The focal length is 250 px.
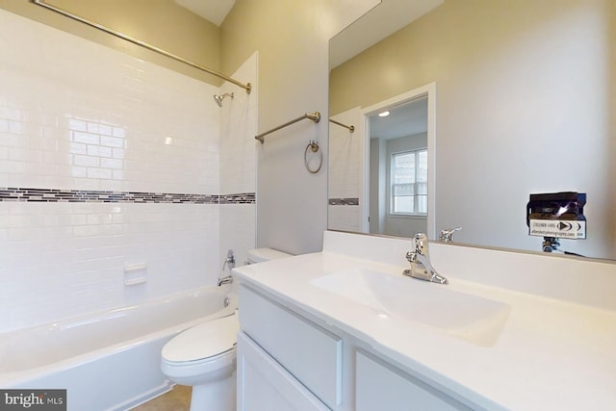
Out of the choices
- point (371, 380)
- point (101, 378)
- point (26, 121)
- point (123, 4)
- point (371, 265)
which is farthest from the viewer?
point (123, 4)

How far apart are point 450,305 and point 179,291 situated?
2.13 meters

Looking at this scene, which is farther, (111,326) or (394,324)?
(111,326)

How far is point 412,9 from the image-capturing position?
39.9 inches

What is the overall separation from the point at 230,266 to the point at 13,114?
5.51 feet

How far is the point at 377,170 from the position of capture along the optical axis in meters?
1.14

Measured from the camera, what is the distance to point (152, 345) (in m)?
1.44

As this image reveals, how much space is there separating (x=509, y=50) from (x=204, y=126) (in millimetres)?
2217

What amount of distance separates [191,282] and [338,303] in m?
1.99

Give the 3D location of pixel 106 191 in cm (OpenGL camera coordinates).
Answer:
(-147, 11, -181)

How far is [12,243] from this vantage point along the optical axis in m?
1.51

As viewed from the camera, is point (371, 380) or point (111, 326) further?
point (111, 326)

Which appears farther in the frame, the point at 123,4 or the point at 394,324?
the point at 123,4

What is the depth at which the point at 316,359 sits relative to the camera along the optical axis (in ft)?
1.93

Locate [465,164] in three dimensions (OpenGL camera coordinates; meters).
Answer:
(0.54, 0.14, -0.86)

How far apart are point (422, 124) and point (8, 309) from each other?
249 cm

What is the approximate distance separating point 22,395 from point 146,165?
146cm

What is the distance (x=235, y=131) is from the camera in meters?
2.15

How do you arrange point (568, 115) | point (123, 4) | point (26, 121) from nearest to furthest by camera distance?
point (568, 115) < point (26, 121) < point (123, 4)

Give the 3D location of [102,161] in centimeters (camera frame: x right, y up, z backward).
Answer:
(-148, 32, -179)

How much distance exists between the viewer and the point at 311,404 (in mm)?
593

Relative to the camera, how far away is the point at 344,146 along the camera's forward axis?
128 cm

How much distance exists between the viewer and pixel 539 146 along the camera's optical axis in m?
0.69
